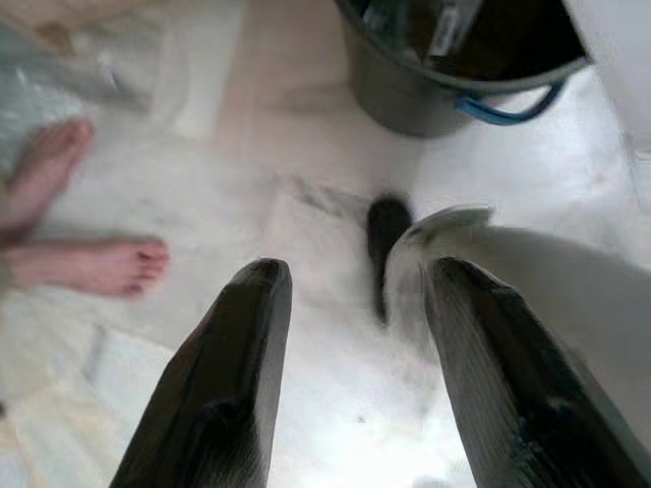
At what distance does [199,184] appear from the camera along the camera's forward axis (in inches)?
24.59

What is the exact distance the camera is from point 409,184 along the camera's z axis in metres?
0.612

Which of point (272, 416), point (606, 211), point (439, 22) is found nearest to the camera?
point (272, 416)

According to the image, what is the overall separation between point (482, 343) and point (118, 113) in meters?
0.691

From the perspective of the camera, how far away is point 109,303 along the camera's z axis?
0.626m

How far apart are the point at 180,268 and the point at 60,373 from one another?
0.822 feet

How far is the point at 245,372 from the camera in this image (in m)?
0.061

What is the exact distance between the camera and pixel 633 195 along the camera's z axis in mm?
600

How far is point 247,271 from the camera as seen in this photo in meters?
0.087

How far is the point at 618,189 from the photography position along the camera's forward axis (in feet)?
1.977

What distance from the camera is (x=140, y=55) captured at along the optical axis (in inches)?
24.63

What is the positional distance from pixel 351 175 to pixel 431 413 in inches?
14.78

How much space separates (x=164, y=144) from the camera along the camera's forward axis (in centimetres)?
62.8

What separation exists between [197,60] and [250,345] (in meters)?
0.662

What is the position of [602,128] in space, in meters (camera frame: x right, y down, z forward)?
(0.416, -0.169, 0.606)

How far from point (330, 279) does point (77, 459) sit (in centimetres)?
48.0

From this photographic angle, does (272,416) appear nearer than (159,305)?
Yes

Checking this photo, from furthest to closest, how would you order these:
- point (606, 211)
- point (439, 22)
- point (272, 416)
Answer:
1. point (606, 211)
2. point (439, 22)
3. point (272, 416)

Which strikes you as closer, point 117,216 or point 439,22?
point 439,22

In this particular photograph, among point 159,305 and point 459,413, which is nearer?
point 459,413

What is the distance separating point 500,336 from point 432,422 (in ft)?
1.990

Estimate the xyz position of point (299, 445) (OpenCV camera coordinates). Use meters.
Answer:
(-0.040, 0.307, 0.606)

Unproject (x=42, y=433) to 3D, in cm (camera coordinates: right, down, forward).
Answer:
(-44.0, 29.9, 62.6)
